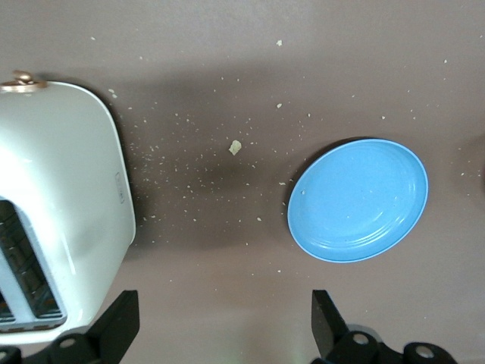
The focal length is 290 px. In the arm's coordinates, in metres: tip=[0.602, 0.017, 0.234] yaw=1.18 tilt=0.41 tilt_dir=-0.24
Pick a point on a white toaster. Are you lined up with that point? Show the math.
White toaster: pixel (68, 216)
Going straight down, the gripper lands at: (223, 145)
Error right in the picture ≈ -0.127 m
Error up in the picture ≈ -0.001 m
Picture right, in the arm's axes = (cos(yaw), sin(yaw)) = (cos(1.18), sin(1.18)) = (0.381, 0.925)
Picture up, in the arm's axes = (-sin(yaw), cos(yaw)) = (-0.925, 0.381)
Move = error right × picture right + error up × picture up = -0.127 × (0.381, 0.925) + (-0.001) × (-0.925, 0.381) = (-0.047, -0.118) m
New position = tip + move = (0.602, 0.017) + (-0.047, -0.118) = (0.555, -0.101) m
Length of the move = √((-0.047)² + (-0.118)²) = 0.127 m
Lined up (within 0.02 m)? 0.127 ≥ 0.02, so no
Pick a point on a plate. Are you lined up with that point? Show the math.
Plate: pixel (359, 199)
Going straight down, the gripper lands at: (223, 145)
Error right in the picture ≈ 0.191 m
Error up in the picture ≈ -0.088 m
Picture right, in the arm's axes = (cos(yaw), sin(yaw)) = (cos(1.18), sin(1.18)) = (0.381, 0.925)
Picture up, in the arm's axes = (-sin(yaw), cos(yaw)) = (-0.925, 0.381)
Move = error right × picture right + error up × picture up = 0.191 × (0.381, 0.925) + (-0.088) × (-0.925, 0.381) = (0.154, 0.143) m
New position = tip + move = (0.602, 0.017) + (0.154, 0.143) = (0.756, 0.160) m
Length of the move = √(0.154² + 0.143²) = 0.210 m
Lined up (within 0.02 m)? 0.210 ≥ 0.02, so no
